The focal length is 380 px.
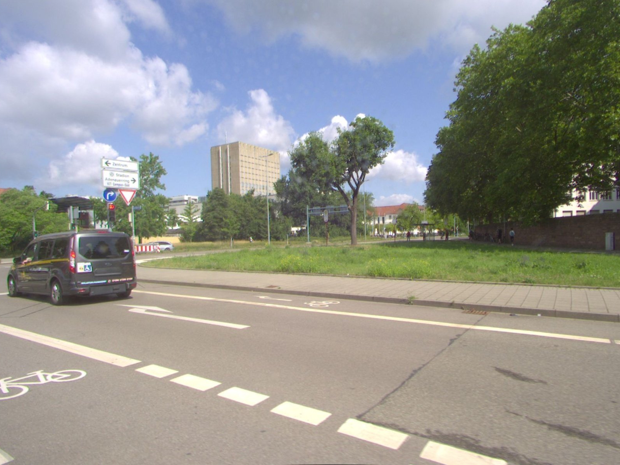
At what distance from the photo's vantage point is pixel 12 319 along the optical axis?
7.90 metres

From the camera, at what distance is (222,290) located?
12175 mm

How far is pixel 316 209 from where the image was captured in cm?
7984

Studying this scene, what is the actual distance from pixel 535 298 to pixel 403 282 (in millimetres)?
3898

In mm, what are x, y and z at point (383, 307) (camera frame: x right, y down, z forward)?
(1695, 1655, 8686)

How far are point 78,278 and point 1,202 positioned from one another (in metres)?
47.3

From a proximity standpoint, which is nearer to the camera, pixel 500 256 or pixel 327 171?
pixel 500 256

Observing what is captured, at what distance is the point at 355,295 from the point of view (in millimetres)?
9825

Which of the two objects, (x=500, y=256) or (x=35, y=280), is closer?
(x=35, y=280)

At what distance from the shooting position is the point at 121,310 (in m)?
8.85

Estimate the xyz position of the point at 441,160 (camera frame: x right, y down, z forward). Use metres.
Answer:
(13.53, -7.11, 38.45)

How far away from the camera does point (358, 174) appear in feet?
102

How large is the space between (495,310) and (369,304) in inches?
110

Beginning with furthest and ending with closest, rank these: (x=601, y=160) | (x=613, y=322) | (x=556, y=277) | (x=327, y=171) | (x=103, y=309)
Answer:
1. (x=327, y=171)
2. (x=601, y=160)
3. (x=556, y=277)
4. (x=103, y=309)
5. (x=613, y=322)

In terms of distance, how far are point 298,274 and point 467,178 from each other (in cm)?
3145

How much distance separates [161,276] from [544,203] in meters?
29.7

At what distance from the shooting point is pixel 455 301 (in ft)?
27.9

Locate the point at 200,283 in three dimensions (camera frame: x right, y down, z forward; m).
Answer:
(-3.80, 1.71, 13.45)

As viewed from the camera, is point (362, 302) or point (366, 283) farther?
point (366, 283)

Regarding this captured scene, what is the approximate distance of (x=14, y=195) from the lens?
48213 millimetres

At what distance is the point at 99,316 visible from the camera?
320 inches

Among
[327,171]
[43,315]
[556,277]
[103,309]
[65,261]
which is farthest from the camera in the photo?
[327,171]

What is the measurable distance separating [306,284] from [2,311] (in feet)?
24.3
